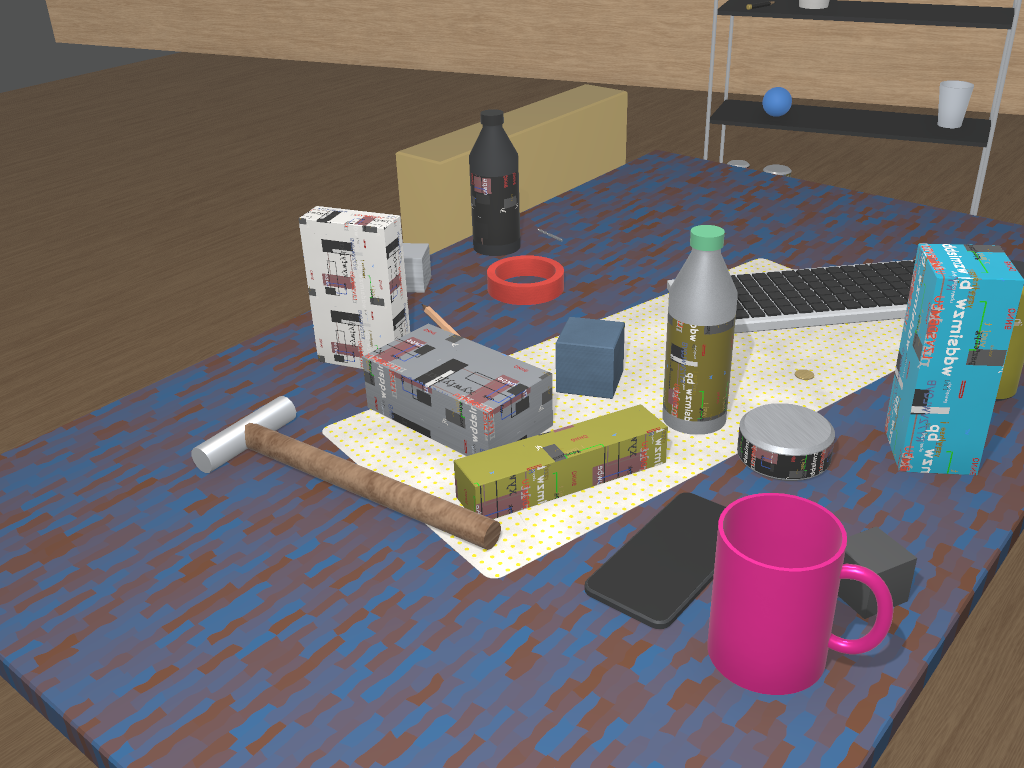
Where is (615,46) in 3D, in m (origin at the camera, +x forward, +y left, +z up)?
(4.581, -0.460, 1.501)

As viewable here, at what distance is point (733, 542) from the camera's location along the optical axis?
28.99 inches

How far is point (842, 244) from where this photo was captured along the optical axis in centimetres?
138.8

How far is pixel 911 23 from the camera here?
2151 mm

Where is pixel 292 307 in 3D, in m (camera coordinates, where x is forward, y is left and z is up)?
(2.745, 0.585, 0.204)

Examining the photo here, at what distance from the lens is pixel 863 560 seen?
0.77m

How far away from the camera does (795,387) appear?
42.01 inches

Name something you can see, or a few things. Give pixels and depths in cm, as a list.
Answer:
- hammer (340,473): 91.8 cm
- block (881,561): 76.4 cm

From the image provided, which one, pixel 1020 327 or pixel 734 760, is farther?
pixel 1020 327

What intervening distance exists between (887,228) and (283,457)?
92.1 cm

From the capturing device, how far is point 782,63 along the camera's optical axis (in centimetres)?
434.0

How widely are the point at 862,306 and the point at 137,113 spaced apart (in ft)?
13.11

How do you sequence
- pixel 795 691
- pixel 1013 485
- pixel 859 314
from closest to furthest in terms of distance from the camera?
pixel 795 691
pixel 1013 485
pixel 859 314

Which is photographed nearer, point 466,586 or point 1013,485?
point 466,586

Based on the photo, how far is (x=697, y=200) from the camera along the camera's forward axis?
1.55 m

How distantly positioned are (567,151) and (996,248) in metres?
1.55

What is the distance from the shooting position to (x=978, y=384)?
0.88 m

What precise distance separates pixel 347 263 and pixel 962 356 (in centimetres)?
59.2
